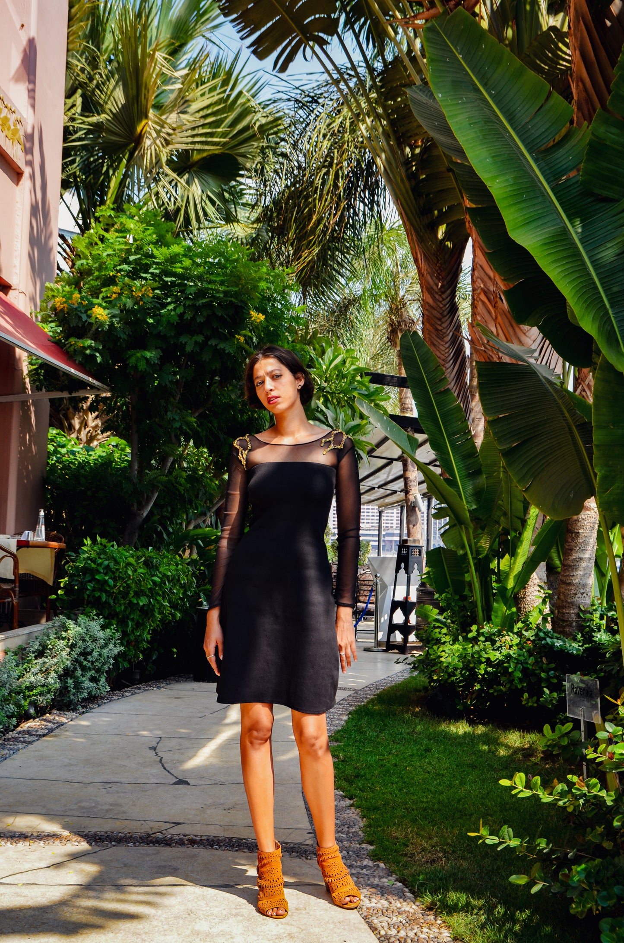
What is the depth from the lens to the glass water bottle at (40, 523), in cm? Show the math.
Opposite edges: (43, 509), (38, 540)
Real size across the view ≈ 26.5 cm
Apparent size = √((43 − 38)² + (540 − 509)²) = 31 px
Focal length ≈ 750 px
Depth = focal length × real size / apparent size = 750 × 26.5 / 31 = 641.1 cm
